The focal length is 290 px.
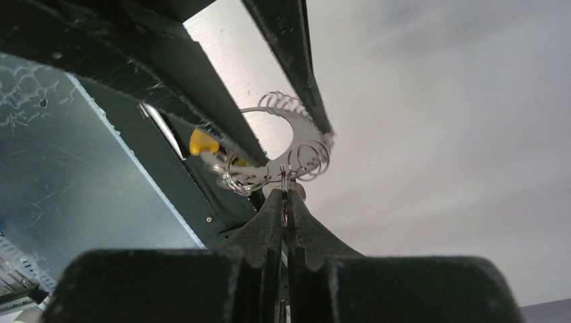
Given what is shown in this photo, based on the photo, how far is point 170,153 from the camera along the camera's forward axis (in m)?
0.404

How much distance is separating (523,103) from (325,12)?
10.15 inches

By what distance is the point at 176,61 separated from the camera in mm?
106

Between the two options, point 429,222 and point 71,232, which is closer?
point 429,222

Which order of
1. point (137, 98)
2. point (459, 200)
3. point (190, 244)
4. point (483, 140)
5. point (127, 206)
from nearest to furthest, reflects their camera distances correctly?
point (137, 98)
point (483, 140)
point (459, 200)
point (127, 206)
point (190, 244)

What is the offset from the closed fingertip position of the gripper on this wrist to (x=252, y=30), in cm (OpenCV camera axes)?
(-3.9, -16.5, 17.6)

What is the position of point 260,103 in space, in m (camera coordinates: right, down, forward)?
(-0.035, -0.072, 0.361)

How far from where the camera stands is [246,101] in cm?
36.6

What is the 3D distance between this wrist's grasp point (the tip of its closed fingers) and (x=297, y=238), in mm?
65

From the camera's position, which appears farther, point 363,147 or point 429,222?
point 429,222

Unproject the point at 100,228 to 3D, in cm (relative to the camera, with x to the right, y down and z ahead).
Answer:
(-31.7, 11.3, 48.5)

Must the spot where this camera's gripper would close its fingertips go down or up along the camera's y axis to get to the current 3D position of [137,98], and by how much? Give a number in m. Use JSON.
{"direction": "up", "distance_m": 0.039}

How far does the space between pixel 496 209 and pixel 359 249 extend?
0.207 m

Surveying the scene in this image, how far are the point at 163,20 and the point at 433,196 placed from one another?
40.6 centimetres

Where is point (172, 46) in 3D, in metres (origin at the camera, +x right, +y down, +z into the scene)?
(-0.044, -0.044, 0.109)

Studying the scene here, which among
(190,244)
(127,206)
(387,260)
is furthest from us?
(190,244)

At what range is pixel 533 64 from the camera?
318mm

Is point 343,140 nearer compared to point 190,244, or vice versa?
point 343,140

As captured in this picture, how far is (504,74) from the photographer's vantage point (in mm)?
326

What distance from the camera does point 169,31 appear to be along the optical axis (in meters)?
0.113

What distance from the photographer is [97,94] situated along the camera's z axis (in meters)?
0.370

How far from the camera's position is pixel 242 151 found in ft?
0.427

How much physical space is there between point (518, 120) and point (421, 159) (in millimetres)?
120

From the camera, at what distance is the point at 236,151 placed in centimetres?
13.0

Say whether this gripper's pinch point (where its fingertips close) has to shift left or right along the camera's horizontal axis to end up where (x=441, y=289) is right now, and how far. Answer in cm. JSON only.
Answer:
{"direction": "right", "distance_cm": 1.9}

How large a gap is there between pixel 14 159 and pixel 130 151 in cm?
18.9

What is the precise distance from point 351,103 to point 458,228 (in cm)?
26.1
